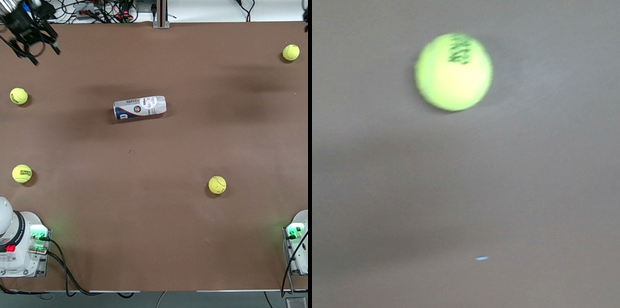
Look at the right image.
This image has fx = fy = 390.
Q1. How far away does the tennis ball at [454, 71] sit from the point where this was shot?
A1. Roughly 33.1 centimetres.

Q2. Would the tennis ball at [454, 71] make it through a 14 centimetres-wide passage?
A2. yep

